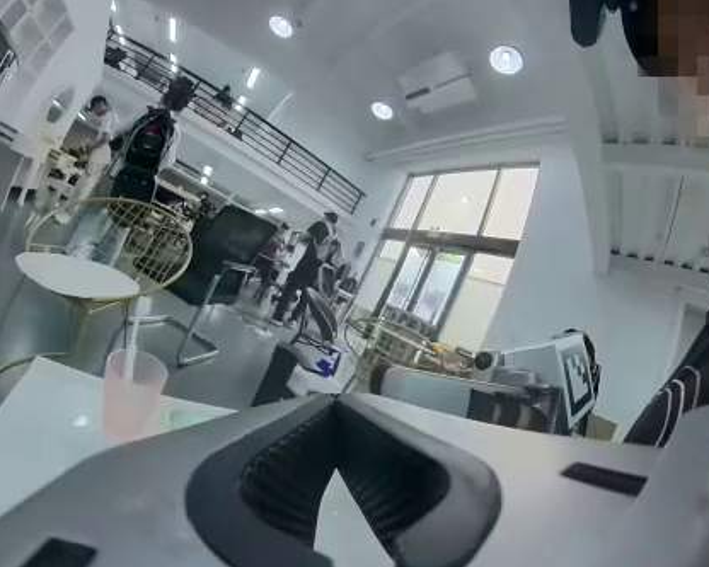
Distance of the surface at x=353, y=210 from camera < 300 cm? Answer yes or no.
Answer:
No.
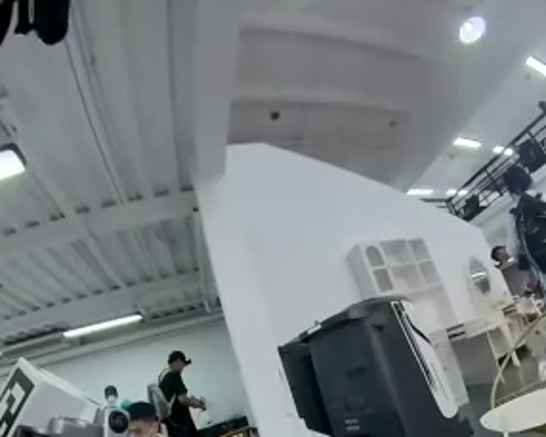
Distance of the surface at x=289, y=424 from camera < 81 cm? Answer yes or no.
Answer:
No.
